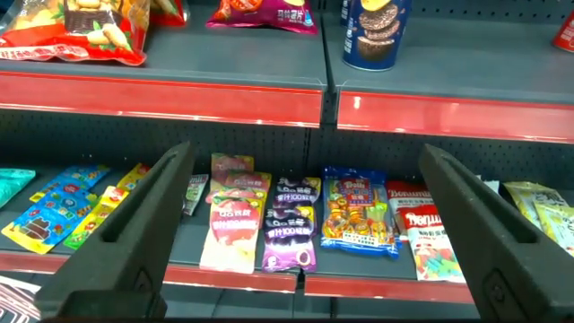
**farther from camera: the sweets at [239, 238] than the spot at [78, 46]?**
Yes

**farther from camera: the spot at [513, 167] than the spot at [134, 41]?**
Yes

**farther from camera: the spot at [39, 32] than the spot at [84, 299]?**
Yes

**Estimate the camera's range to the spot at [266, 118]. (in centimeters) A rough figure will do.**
Approx. 31 centimetres

